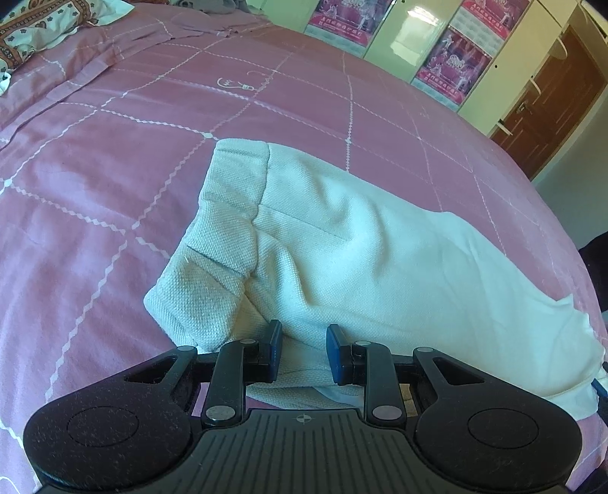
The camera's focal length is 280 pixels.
sensor-to-pink bedspread at 113,151 distance (m):
0.195
the surface at 98,194 z-depth (m):
0.164
which farther the surface at 325,41 vs the surface at 121,239:
surface at 325,41
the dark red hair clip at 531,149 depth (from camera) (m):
No dark red hair clip visible
